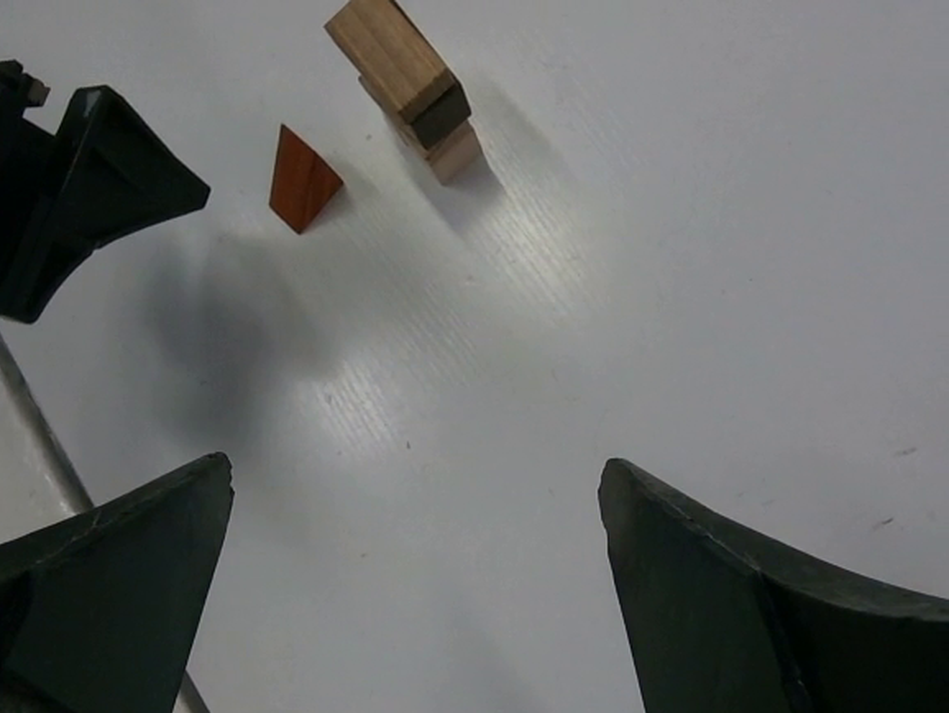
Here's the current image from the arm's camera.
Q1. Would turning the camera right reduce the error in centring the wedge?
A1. no

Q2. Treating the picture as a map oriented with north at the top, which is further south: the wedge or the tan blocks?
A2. the wedge

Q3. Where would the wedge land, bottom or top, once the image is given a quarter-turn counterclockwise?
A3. bottom

